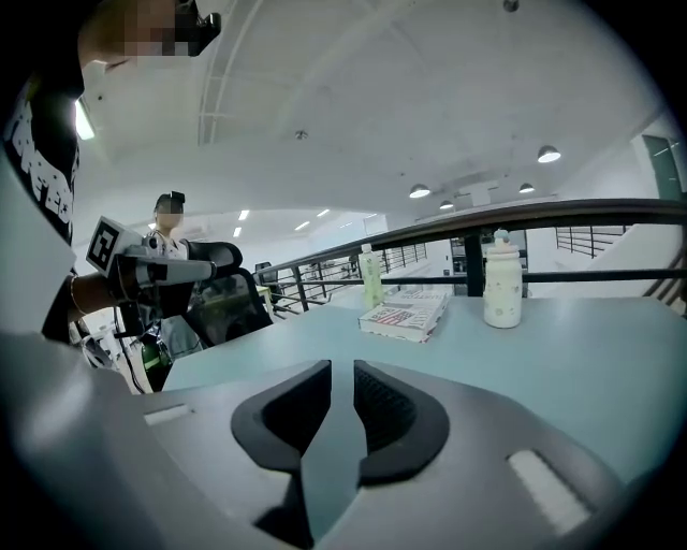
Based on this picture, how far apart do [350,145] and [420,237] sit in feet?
12.12

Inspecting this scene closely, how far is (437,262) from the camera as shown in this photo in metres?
7.31

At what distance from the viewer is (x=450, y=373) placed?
20.4cm

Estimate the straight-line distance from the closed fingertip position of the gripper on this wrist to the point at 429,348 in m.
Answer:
0.26

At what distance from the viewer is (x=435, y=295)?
44.4cm

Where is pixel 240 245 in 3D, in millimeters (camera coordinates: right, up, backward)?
(-4285, 1412, -6233)

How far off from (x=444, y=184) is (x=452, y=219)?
660.3 cm

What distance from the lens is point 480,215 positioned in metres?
0.43

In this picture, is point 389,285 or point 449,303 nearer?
point 449,303

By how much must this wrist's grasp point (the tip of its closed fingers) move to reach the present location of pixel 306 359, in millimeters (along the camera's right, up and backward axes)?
(-71, -127, -230)

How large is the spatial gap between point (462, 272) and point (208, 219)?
10951 mm

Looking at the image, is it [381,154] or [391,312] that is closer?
[391,312]

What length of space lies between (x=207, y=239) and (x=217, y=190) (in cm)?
474.9

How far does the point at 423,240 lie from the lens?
0.62m

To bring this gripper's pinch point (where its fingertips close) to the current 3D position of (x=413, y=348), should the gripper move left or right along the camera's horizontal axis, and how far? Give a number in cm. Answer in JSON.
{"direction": "right", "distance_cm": 15.1}

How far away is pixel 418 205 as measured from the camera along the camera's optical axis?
20.498ft

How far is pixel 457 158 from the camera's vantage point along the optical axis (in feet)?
11.44

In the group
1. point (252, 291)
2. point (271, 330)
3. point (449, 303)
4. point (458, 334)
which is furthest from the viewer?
point (252, 291)

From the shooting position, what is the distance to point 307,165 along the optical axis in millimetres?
3060

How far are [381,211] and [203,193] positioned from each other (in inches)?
189.80

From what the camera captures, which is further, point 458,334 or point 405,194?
point 405,194

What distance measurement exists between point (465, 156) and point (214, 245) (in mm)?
5982

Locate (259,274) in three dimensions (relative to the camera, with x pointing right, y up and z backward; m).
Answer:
(-1.375, 0.068, -2.553)

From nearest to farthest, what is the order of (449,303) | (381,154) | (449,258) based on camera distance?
(449,303) → (381,154) → (449,258)

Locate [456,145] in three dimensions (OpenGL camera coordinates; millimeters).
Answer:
(2987, 3446, -2971)

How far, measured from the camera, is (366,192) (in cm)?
434.2

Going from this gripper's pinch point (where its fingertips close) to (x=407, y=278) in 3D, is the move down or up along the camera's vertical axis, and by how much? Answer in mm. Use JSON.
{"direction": "up", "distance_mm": 52}
